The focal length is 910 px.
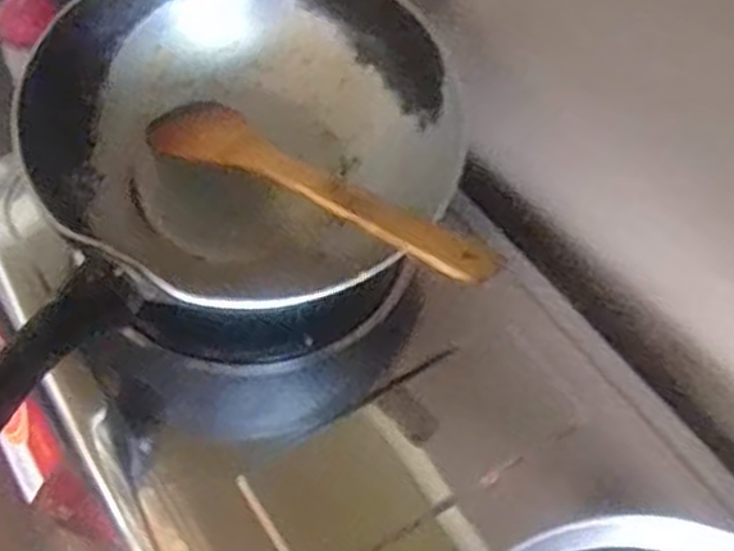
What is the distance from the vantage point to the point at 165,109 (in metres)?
0.663

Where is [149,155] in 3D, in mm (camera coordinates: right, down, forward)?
(-160, -88, 648)

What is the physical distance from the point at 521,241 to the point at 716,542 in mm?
235

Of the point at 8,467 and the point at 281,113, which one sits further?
the point at 281,113

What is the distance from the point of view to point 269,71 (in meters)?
0.677

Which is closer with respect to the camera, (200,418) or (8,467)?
(8,467)

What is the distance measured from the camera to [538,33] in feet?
1.978

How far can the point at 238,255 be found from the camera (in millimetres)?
616

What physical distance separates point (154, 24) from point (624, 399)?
1.374 ft

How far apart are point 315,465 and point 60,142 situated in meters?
0.296

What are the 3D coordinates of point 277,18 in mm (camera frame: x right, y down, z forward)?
(-68, -189, 667)

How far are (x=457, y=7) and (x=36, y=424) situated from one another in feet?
1.335

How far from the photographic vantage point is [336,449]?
0.676 meters

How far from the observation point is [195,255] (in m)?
0.608

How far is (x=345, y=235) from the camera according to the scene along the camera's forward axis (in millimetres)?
620

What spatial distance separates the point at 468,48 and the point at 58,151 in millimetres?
294

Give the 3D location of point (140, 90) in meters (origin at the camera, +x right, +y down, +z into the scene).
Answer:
(-0.168, -0.137, 0.652)

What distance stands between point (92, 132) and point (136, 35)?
7.9 centimetres

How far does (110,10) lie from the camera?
62.5 centimetres

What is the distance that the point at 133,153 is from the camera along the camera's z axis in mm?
641
